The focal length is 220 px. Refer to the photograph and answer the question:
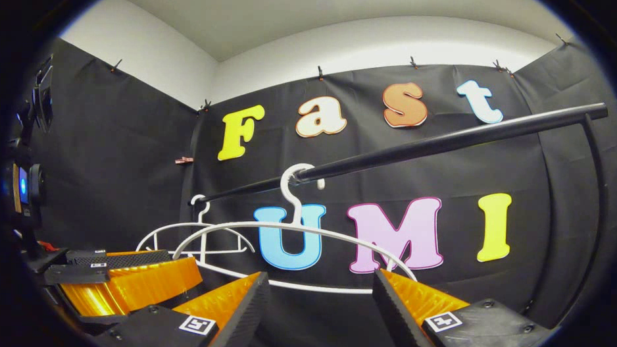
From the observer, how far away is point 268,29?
1.760 metres

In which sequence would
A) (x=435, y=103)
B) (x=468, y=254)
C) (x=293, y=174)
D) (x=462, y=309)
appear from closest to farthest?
1. (x=462, y=309)
2. (x=293, y=174)
3. (x=468, y=254)
4. (x=435, y=103)

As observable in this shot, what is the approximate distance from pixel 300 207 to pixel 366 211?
453mm

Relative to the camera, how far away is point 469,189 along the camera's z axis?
1.883 feet

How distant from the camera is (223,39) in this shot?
6.012 ft

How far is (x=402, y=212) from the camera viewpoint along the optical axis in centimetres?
63.2

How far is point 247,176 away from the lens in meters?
0.903

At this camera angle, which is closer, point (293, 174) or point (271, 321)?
point (293, 174)

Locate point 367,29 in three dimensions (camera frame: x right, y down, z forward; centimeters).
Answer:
(50.0, -146.3, 140.0)

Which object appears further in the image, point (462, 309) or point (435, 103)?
point (435, 103)

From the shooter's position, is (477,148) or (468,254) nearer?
(468,254)

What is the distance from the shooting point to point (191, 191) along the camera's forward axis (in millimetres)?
930

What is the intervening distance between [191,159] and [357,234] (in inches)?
36.03

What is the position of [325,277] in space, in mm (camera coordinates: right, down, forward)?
(57, 411, 650)

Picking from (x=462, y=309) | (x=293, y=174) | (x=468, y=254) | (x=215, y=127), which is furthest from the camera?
(x=215, y=127)

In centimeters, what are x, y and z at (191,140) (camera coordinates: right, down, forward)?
(-69.1, -22.2, 108.7)

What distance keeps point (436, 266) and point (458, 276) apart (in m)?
0.099

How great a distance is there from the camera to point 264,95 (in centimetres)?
109.1

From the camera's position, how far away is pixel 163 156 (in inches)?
36.79

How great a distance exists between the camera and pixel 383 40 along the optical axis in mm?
1315

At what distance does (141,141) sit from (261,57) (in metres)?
1.524

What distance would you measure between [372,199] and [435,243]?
0.277 metres

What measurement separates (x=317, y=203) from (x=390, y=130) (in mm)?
442
